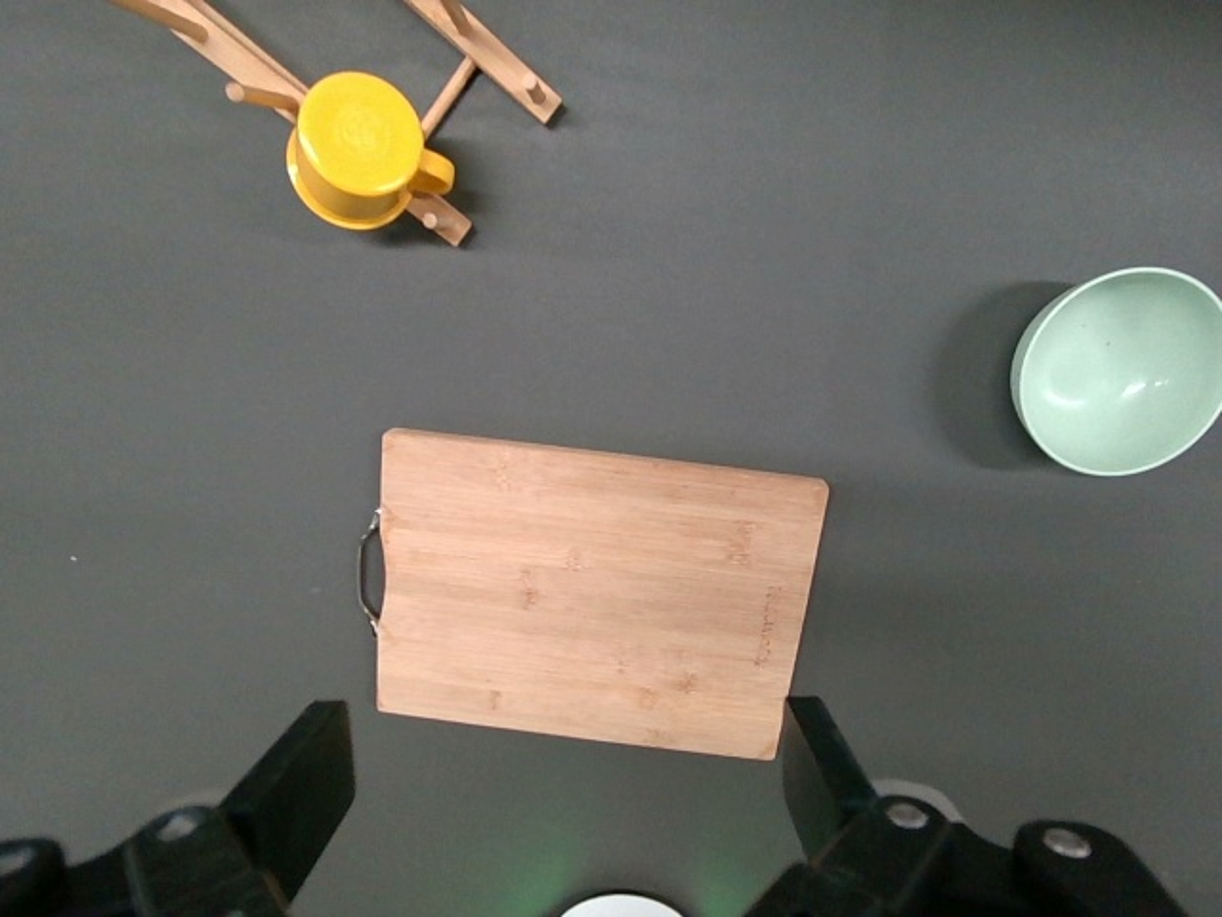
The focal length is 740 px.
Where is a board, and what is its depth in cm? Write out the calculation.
Location: (579, 593)
Endpoints: (386, 571), (802, 620)
Apparent size = √((802 - 386)² + (620 - 571)²) = 419 px
Real size ≈ 32.4 cm
Distance from the camera = focal length · real size / apparent size = 740 · 32.4 / 419 = 57.2 cm
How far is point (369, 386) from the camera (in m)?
0.550
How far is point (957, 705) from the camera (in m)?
0.597
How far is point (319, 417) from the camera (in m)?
0.558
